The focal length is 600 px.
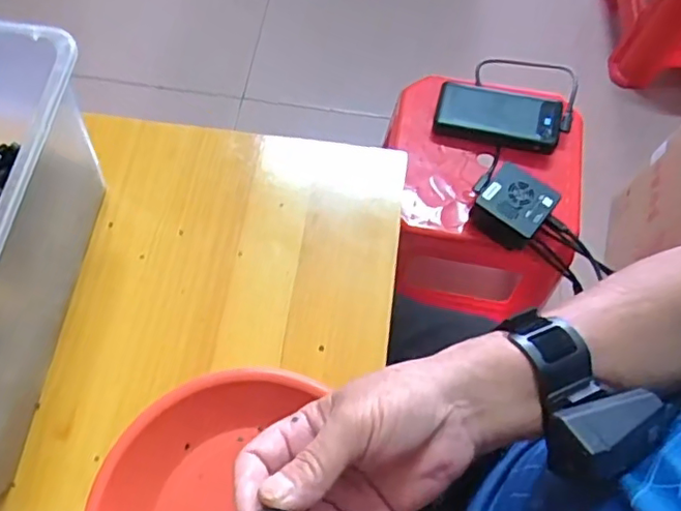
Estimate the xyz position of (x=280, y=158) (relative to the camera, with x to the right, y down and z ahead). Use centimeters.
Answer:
(-4.9, -8.0, 49.0)

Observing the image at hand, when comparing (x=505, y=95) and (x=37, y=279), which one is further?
(x=505, y=95)

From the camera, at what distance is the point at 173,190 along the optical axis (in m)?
0.485

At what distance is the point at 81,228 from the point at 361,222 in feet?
0.722

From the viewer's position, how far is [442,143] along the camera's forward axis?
0.759m

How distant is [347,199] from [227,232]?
0.329 feet

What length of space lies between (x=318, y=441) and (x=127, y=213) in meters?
0.263

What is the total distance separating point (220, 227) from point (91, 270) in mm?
103

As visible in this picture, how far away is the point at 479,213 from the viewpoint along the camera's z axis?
2.272 feet

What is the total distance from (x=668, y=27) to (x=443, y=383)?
1.033m

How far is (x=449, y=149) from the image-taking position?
76.0cm

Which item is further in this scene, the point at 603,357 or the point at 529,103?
the point at 529,103

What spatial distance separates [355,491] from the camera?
0.337 meters

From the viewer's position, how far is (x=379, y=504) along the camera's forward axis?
0.336m

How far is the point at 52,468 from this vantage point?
0.407 metres

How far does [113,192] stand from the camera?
480mm

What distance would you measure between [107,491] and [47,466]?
0.059 meters

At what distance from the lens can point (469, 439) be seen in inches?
12.90

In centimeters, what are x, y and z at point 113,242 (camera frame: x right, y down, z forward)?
(-17.7, -1.0, 46.3)

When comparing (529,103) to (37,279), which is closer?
(37,279)

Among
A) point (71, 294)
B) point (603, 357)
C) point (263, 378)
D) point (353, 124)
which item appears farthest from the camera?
point (353, 124)

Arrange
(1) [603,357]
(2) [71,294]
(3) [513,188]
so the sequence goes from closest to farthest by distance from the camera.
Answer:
(1) [603,357], (2) [71,294], (3) [513,188]

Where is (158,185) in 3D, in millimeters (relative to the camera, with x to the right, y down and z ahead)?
(-148, -57, 485)
